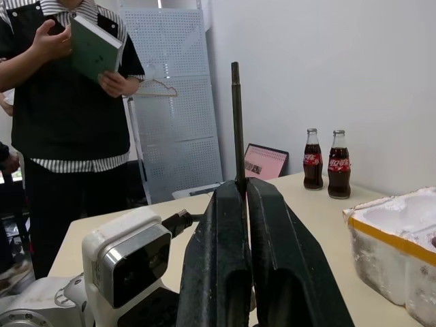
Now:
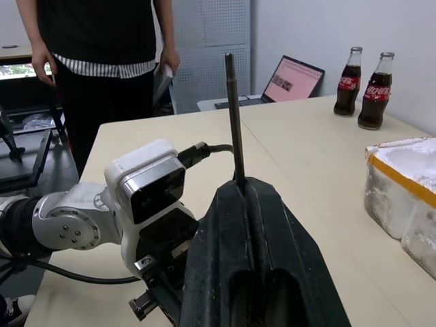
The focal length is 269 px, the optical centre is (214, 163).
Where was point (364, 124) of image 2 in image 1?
[334, 194]
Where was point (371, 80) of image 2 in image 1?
[331, 154]
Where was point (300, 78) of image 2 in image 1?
[268, 161]
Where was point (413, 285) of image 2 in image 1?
out of view
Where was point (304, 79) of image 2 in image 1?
[272, 161]
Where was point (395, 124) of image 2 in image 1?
[362, 192]
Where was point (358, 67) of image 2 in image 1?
[317, 144]
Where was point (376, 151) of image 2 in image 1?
[353, 213]
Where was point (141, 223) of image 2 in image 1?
[121, 307]
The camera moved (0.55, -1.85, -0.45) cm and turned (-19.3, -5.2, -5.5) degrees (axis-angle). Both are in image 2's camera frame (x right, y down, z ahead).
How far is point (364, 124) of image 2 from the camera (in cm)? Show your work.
In image 1: (334, 194)
Lens distortion: small
With the camera's turn undone = (334, 194) rotated by (19.3, 5.2, 5.5) degrees = (367, 115)
Disparity in y = 115 - 124 = -9 px, too small to triangulate
Estimated depth ≈ 64.4 cm
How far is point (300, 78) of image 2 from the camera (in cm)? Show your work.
In image 1: (268, 161)
Lens distortion: small
With the camera's turn undone = (268, 161) rotated by (19.3, 5.2, 5.5) degrees = (303, 73)
Disparity in y = 73 - 78 = -5 px, too small to triangulate
Estimated depth ≈ 104.4 cm
